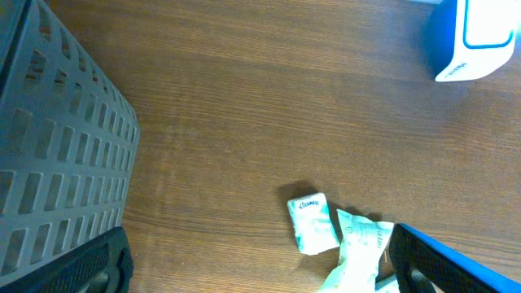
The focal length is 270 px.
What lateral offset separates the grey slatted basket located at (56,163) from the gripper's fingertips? left by 15.8cm
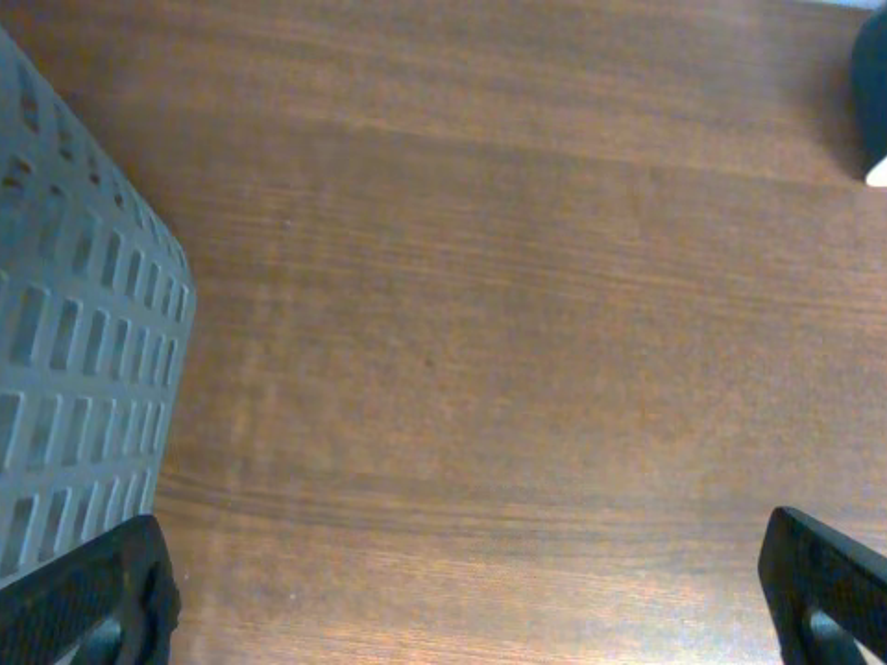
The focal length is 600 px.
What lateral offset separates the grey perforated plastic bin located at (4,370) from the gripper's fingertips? left by 15.7cm
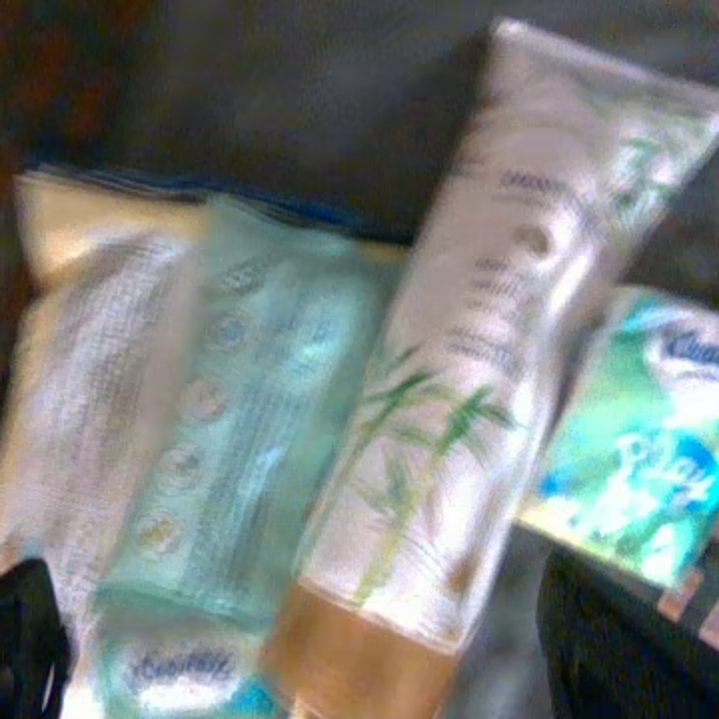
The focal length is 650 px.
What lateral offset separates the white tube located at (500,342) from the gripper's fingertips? right by 5.1cm
